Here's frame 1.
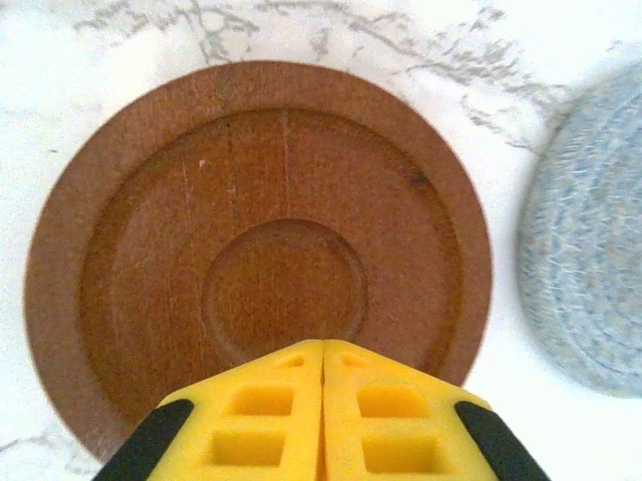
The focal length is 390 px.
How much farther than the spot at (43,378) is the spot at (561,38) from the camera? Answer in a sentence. The camera's distance to the spot at (561,38) is greater than its distance to the spot at (43,378) by 2 centimeters.
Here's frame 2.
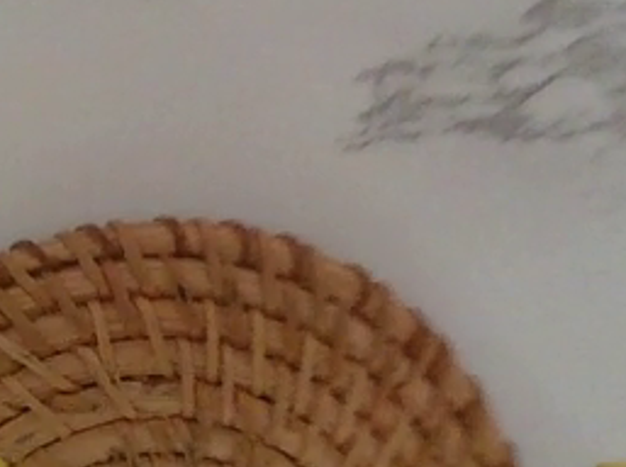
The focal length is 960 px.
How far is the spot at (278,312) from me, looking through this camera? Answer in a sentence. Along the camera's viewing axis, the spot at (278,312) is 13 centimeters out.
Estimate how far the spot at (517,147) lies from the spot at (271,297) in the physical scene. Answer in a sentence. The spot at (271,297) and the spot at (517,147) sit about 4 centimeters from each other.
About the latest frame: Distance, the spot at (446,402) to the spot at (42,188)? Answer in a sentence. The distance of the spot at (446,402) from the spot at (42,188) is about 6 centimeters.
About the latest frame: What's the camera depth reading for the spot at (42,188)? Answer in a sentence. The estimated depth of the spot at (42,188) from the camera is 12 centimeters.
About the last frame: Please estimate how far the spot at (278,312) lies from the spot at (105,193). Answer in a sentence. Measured in 3D, the distance from the spot at (278,312) to the spot at (105,193) is 3 centimeters.
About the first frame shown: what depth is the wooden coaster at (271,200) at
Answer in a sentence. Measured from the camera, the wooden coaster at (271,200) is 9 centimeters away.
